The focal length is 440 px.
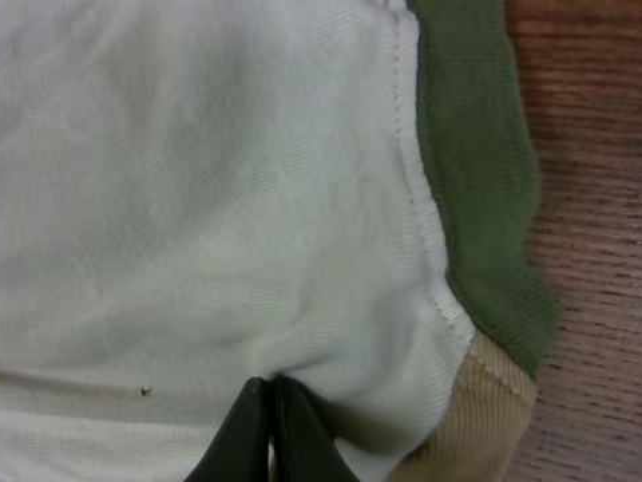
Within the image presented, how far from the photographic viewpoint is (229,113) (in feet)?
0.300

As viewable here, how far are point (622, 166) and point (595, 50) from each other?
0.022m

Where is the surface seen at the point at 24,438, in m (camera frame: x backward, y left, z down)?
(-0.109, 0.080, 0.053)

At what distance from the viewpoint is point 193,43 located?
3.54 inches

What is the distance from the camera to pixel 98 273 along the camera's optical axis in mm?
100

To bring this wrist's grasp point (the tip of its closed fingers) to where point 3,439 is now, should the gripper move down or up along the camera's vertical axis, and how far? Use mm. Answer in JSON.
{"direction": "down", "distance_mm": 20}

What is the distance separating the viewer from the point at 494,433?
0.292ft

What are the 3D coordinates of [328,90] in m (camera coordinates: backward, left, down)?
(-0.088, -0.001, -0.030)

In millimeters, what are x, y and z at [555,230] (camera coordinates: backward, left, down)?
(-88, -45, -2)

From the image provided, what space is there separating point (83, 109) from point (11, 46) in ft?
0.079

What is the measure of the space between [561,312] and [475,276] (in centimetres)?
1.9

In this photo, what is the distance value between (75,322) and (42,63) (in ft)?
0.204

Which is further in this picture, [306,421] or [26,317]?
[26,317]

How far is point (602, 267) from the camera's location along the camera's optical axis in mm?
88

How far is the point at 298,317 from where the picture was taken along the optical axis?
0.093m

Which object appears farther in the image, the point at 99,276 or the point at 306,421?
the point at 99,276

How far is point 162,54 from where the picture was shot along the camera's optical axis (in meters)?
0.091

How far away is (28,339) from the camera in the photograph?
104mm

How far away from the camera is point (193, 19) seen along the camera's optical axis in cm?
9.0

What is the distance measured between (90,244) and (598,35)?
11.4 centimetres

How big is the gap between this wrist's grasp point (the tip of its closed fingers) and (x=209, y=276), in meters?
0.031

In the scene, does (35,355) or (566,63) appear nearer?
(566,63)

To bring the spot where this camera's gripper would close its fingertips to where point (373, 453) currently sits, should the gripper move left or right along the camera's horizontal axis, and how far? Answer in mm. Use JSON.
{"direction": "right", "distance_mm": 20}

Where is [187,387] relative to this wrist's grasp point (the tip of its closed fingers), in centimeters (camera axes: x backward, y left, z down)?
(-0.5, 2.2, 0.0)
